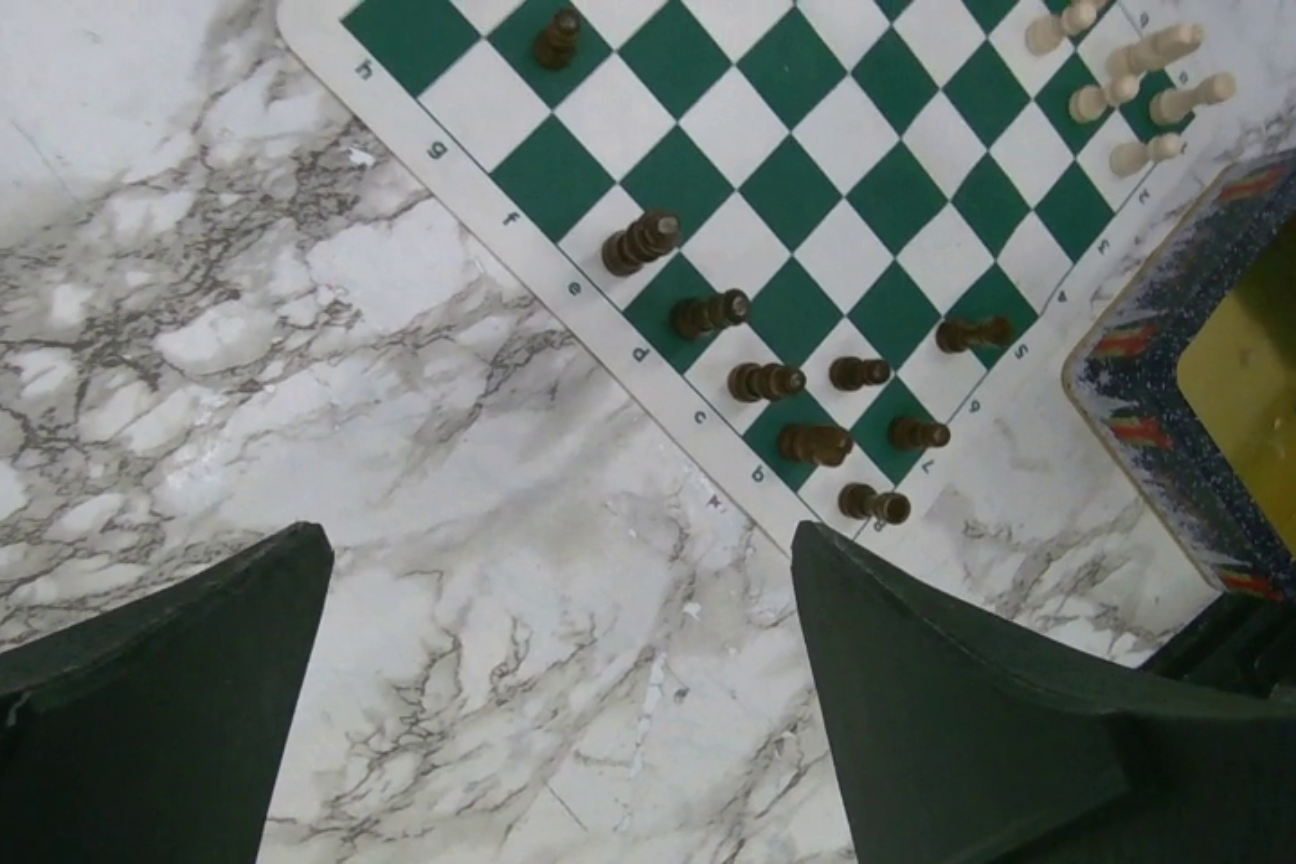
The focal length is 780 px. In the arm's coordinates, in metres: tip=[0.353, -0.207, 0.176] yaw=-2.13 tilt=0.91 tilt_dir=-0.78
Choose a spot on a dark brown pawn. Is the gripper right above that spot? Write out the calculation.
Dark brown pawn: pixel (771, 382)
Spot straight below the gripper: (459, 490)
Offset right in the image ≈ 0.116 m
Offset up in the image ≈ 0.042 m
Image right, in the arm's axes = (cos(yaw), sin(yaw)) = (cos(-2.13), sin(-2.13)) = (-0.531, -0.848)
Image up, in the arm's axes = (-sin(yaw), cos(yaw)) = (0.848, -0.531)
Move = offset right × image right + offset up × image up = 0.116 × (-0.531, -0.848) + 0.042 × (0.848, -0.531) = (-0.026, -0.121) m
Target = tip + move = (0.353, -0.207) + (-0.026, -0.121) = (0.327, -0.328) m
Distance to move = √((-0.026)² + (-0.121)²) = 0.124 m
Lined up (within 0.02 m)? 0.124 ≥ 0.02, so no
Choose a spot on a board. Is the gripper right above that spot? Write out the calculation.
Board: pixel (866, 157)
Spot straight below the gripper: (459, 490)
Offset right in the image ≈ 0.177 m
Offset up in the image ≈ 0.146 m
Image right, in the arm's axes = (cos(yaw), sin(yaw)) = (cos(-2.13), sin(-2.13)) = (-0.531, -0.848)
Image up, in the arm's axes = (-sin(yaw), cos(yaw)) = (0.848, -0.531)
Move = offset right × image right + offset up × image up = 0.177 × (-0.531, -0.848) + 0.146 × (0.848, -0.531) = (0.030, -0.228) m
Target = tip + move = (0.353, -0.207) + (0.030, -0.228) = (0.383, -0.435) m
Distance to move = √(0.030² + (-0.228)²) = 0.230 m
Lined up (within 0.02 m)? 0.230 ≥ 0.02, so no
